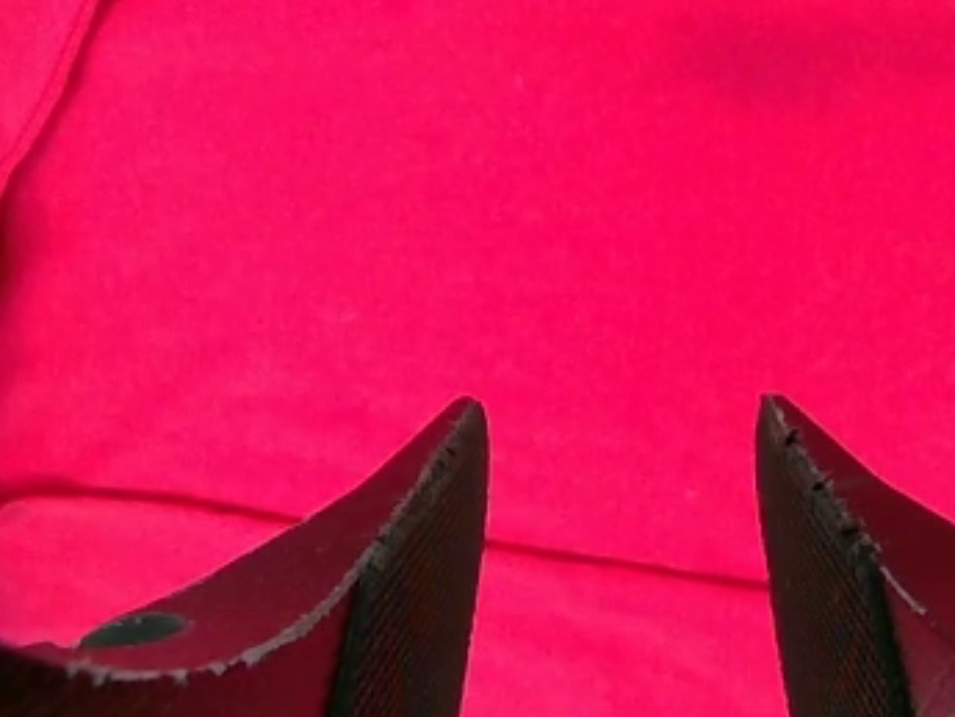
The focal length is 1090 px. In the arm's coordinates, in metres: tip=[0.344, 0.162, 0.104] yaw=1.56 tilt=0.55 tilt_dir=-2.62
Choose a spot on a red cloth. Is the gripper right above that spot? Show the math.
Red cloth: at (615, 12)
Going straight down, the gripper lands at: (757, 181)
Offset right in the image ≈ -0.030 m
Offset up in the image ≈ 0.034 m
Image right, in the arm's axes = (cos(yaw), sin(yaw)) = (cos(1.56), sin(1.56)) = (0.011, 1.000)
Image up, in the arm's axes = (-sin(yaw), cos(yaw)) = (-1.000, 0.011)
Move = offset right × image right + offset up × image up = -0.030 × (0.011, 1.000) + 0.034 × (-1.000, 0.011) = (-0.034, -0.030) m
New position = tip + move = (0.344, 0.162) + (-0.034, -0.030) = (0.310, 0.132) m
Distance to move = √((-0.034)² + (-0.030)²) = 0.045 m
Lined up (within 0.02 m)? 0.045 ≥ 0.02, so no
